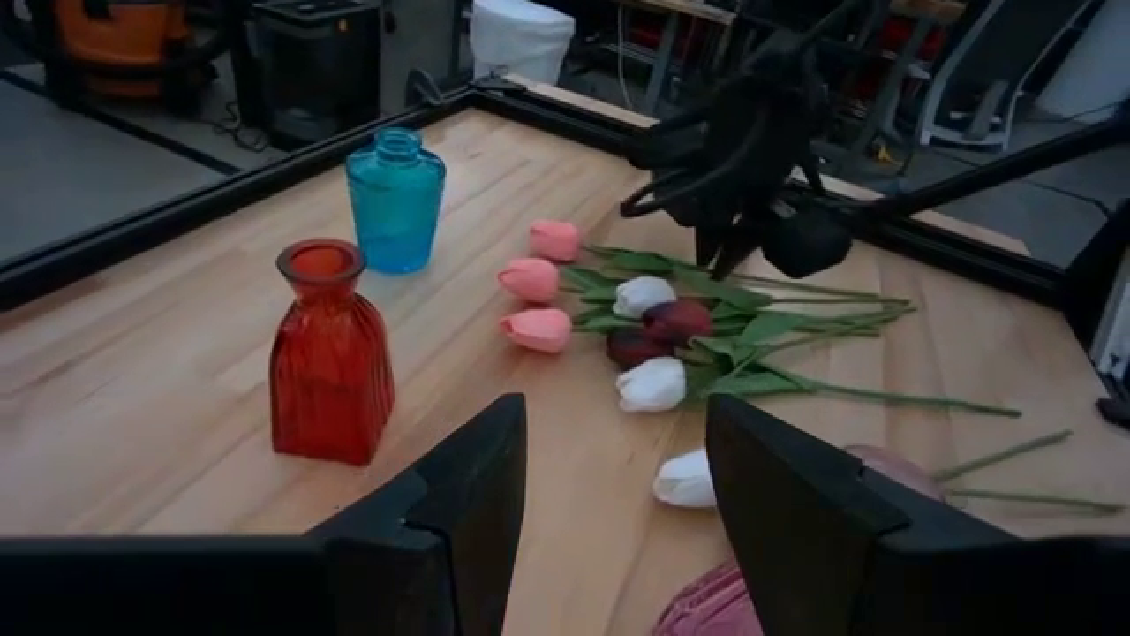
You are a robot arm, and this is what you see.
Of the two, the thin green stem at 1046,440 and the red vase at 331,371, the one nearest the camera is the red vase.
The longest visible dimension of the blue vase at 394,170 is 10.5 cm.
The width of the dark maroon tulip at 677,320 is 4.5 cm.
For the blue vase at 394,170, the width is 6.2 cm.
